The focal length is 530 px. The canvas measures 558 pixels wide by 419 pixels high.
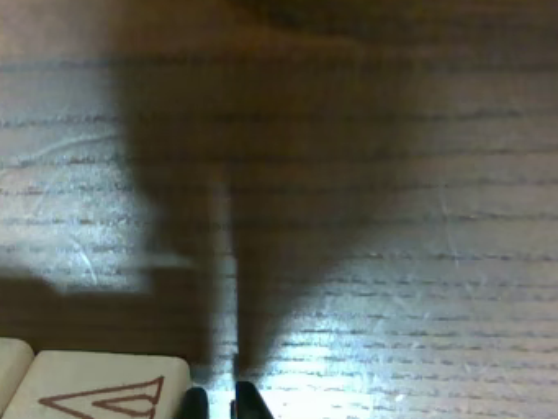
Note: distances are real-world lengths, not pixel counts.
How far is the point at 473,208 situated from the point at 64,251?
6.5 cm

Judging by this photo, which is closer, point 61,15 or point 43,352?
point 61,15

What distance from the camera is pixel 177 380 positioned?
9.3cm

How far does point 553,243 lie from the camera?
0.09 m

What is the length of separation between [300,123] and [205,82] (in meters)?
0.01

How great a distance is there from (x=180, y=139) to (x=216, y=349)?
0.04 meters

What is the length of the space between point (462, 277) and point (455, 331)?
0.01 meters

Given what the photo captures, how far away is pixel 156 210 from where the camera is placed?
0.271ft

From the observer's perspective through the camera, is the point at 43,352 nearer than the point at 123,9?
No

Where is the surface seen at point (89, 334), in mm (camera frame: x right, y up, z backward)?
(-35, -23, -94)

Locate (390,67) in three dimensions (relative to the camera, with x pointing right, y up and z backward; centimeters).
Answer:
(1.4, 1.9, -7.3)

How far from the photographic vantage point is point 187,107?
7.5cm

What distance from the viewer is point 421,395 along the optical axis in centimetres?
10.0

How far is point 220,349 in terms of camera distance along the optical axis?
9.6cm

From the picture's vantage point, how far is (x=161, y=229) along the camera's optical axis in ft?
0.28

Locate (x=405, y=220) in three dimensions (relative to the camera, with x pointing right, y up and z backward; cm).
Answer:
(1.9, -0.2, -8.4)

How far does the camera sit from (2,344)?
0.09 meters

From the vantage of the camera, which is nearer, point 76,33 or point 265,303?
point 76,33

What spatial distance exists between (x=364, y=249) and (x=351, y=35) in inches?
1.28

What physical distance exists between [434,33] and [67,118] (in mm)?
51

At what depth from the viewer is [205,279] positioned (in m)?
0.09
